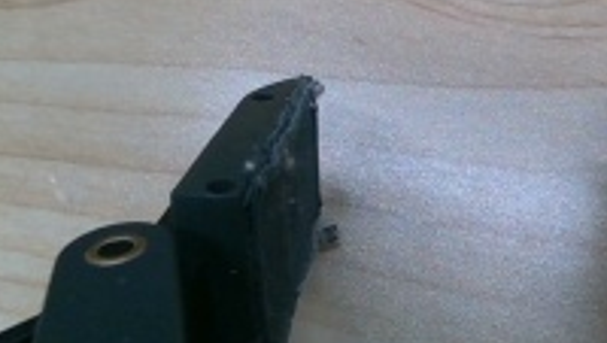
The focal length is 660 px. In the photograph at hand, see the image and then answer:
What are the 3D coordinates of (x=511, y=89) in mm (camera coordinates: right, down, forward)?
(37, -14, 113)

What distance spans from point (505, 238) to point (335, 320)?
0.095ft

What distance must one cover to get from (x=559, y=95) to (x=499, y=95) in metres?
0.011

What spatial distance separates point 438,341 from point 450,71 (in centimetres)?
4.7

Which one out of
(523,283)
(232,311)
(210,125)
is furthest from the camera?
(210,125)

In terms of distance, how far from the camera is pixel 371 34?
0.122 meters

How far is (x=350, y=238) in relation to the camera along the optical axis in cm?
10.6

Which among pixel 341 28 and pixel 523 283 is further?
pixel 341 28

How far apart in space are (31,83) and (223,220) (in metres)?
0.076

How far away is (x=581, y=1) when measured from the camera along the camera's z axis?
11.8 centimetres

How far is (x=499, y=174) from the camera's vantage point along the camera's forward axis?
10.7 cm

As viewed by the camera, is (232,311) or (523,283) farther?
(523,283)

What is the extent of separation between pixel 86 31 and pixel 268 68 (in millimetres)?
36

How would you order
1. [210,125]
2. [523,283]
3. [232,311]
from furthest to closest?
[210,125]
[523,283]
[232,311]

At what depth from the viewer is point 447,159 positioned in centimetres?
10.9

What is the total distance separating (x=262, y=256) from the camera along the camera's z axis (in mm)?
70

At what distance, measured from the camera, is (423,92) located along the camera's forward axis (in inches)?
4.53

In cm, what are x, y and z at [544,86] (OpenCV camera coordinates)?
(4.3, -1.5, 11.2)

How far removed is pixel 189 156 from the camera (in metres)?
0.117

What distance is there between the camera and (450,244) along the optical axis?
0.103m

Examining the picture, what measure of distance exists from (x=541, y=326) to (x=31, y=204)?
84 mm

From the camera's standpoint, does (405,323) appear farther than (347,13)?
No

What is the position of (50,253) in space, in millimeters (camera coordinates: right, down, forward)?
(-39, 12, 114)
